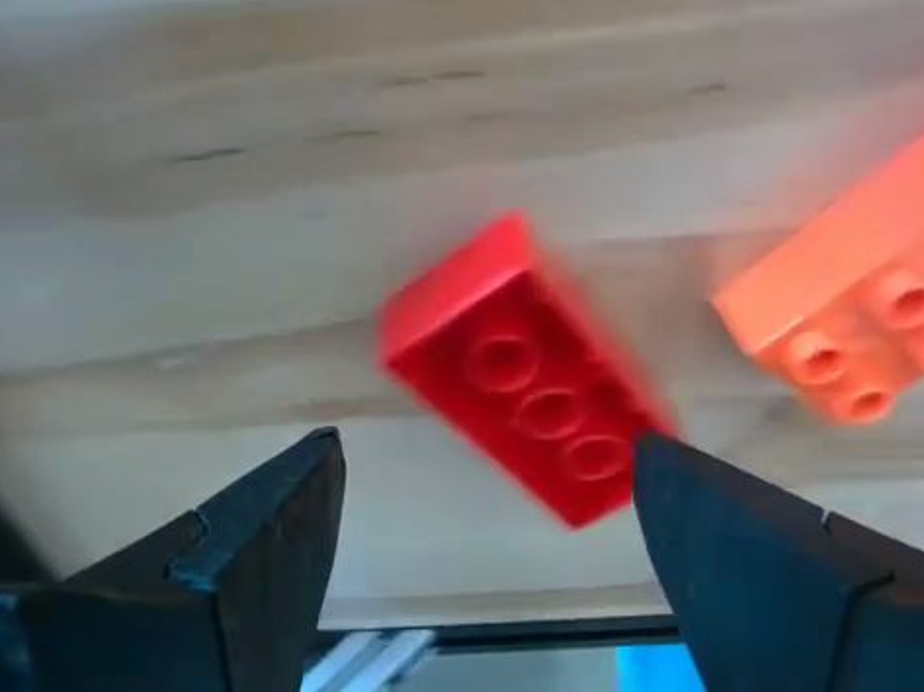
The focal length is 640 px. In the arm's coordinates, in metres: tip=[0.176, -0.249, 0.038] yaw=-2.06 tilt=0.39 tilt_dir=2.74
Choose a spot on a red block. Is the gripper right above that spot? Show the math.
Red block: pixel (526, 370)
Going straight down, the gripper lands at: (485, 404)
Error right in the picture ≈ 0.006 m
Error up in the picture ≈ 0.009 m
Picture right, in the arm's axes = (cos(yaw), sin(yaw)) = (cos(-2.06), sin(-2.06)) = (-0.470, -0.883)
Picture up, in the arm's axes = (-sin(yaw), cos(yaw)) = (0.883, -0.470)
Move = error right · picture right + error up · picture up = 0.006 · (-0.470, -0.883) + 0.009 · (0.883, -0.470) = (0.005, -0.010) m
Goal = tip + move = (0.176, -0.249) + (0.005, -0.010) = (0.181, -0.259) m
Distance to move = √(0.005² + (-0.010)²) = 0.011 m
Lined up (within 0.02 m)? 0.011 < 0.02, so yes
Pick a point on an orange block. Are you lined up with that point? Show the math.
Orange block: pixel (897, 282)
Going straight down, the gripper lands at: (485, 404)
Error right in the picture ≈ 0.066 m
Error up in the picture ≈ 0.026 m
Picture right, in the arm's axes = (cos(yaw), sin(yaw)) = (cos(-2.06), sin(-2.06)) = (-0.470, -0.883)
Picture up, in the arm's axes = (-sin(yaw), cos(yaw)) = (0.883, -0.470)
Move = error right · picture right + error up · picture up = 0.066 · (-0.470, -0.883) + 0.026 · (0.883, -0.470) = (-0.008, -0.070) m
Goal = tip + move = (0.176, -0.249) + (-0.008, -0.070) = (0.168, -0.319) m
Distance to move = √((-0.008)² + (-0.070)²) = 0.070 m
Lined up (within 0.02 m)? 0.070 ≥ 0.02, so no
